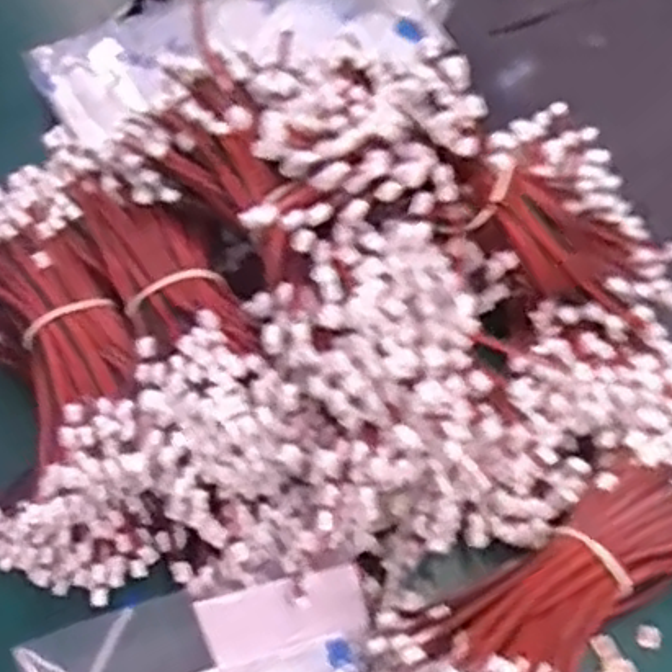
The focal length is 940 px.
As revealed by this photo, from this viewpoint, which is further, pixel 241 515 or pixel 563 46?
pixel 563 46

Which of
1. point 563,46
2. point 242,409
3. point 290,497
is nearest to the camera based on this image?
point 242,409

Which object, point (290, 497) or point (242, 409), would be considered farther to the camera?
point (290, 497)

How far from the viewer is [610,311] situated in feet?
1.36

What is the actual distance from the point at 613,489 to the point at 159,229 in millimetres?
215

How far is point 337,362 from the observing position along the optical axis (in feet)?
1.04

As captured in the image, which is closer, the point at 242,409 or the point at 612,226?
the point at 242,409

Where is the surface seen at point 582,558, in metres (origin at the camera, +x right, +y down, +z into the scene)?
(0.094, 0.086, 0.382)

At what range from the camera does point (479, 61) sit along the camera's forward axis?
534 millimetres

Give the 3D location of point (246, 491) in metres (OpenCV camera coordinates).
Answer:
(-0.037, 0.062, 0.372)

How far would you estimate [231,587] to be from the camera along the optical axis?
0.38 m

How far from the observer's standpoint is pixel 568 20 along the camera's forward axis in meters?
0.55

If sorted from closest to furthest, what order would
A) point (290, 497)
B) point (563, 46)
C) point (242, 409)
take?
point (242, 409) → point (290, 497) → point (563, 46)

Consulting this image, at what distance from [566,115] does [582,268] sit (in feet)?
0.46

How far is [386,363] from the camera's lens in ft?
1.06

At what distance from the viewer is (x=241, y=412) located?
341mm

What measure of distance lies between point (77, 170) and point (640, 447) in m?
0.26

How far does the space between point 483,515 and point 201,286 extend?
150 mm

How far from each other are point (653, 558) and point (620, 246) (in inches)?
5.10

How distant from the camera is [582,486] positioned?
1.347ft

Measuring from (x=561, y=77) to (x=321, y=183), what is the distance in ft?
0.84

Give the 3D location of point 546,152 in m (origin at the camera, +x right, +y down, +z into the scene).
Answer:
(0.101, -0.089, 0.472)

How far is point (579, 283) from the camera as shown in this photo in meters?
0.41
